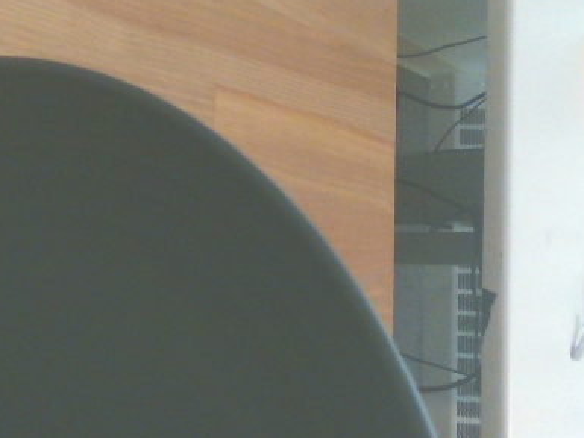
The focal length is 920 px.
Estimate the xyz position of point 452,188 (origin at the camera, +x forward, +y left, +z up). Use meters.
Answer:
(0.910, -0.158, 0.030)

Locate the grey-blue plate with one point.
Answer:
(78,331)

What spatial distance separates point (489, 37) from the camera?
707mm

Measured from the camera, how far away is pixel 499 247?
27.90 inches

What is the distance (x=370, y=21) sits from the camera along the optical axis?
0.56 metres

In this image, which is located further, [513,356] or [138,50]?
[513,356]

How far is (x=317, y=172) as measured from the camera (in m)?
0.51

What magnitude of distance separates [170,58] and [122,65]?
1.28 inches

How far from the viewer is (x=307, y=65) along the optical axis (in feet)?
1.63

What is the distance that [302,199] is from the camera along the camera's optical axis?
1.620ft

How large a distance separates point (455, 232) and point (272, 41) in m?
0.47

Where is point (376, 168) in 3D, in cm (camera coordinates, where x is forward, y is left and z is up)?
(56.6, -5.2, 3.1)

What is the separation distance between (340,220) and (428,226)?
1.361 ft

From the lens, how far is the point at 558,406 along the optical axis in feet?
2.62

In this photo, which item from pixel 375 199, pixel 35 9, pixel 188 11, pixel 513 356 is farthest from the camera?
pixel 513 356

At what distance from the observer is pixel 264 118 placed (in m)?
0.46

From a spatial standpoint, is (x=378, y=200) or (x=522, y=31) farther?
(x=522, y=31)

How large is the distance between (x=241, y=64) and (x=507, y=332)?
35.5 cm
